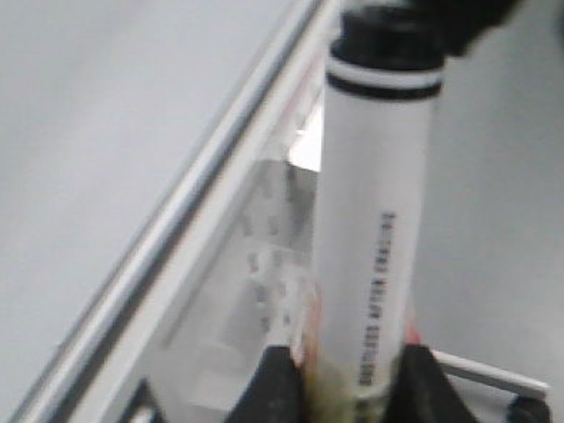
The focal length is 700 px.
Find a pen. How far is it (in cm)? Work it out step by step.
Location: (379, 196)
Edge pixels: (313, 280), (409, 294)
Apparent size = √((409 - 313)² + (294 - 280)²) = 97 px
Actual size ≈ 1.3 cm
Depth = focal length · actual size / apparent size = 700 · 1.3 / 97 = 9.4 cm
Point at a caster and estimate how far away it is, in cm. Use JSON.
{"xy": [527, 415], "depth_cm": 105.4}
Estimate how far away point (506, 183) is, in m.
1.420
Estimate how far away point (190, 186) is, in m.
0.369
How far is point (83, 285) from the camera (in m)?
0.304
